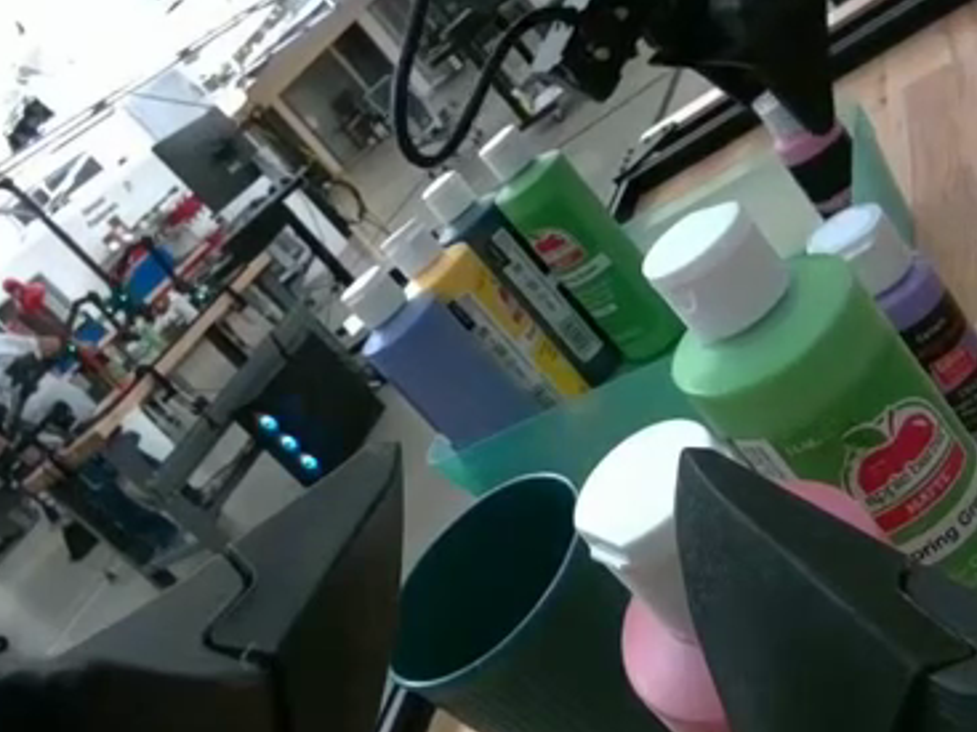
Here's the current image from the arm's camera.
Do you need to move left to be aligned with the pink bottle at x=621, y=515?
No
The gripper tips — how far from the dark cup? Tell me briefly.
Close to 147 millimetres.
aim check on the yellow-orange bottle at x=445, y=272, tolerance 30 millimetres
No
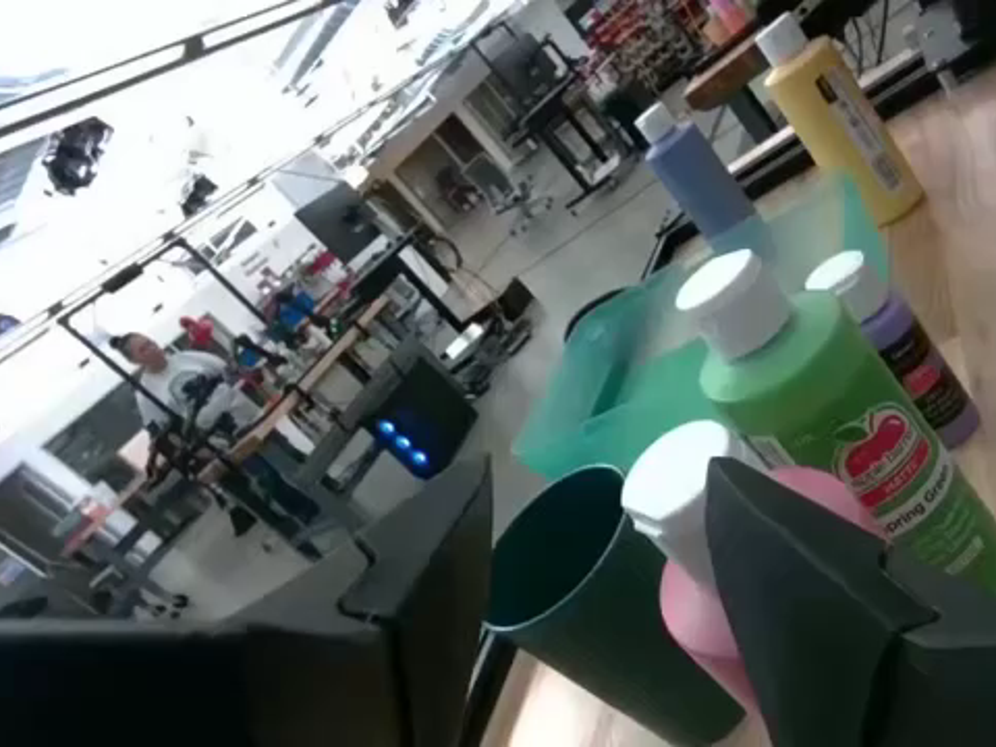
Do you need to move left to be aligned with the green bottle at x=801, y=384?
No
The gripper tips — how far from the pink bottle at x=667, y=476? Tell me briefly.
Close to 27 millimetres.
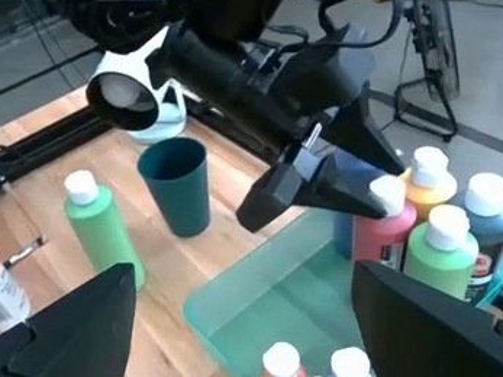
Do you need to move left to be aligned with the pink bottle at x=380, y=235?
No
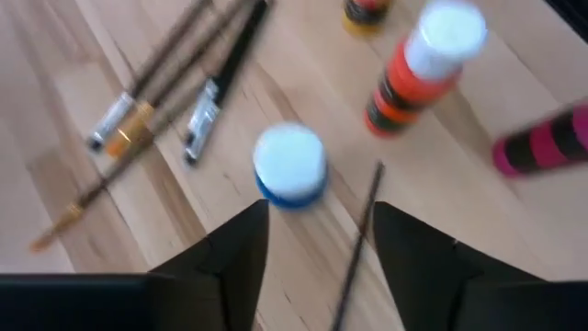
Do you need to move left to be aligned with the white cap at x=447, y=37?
No
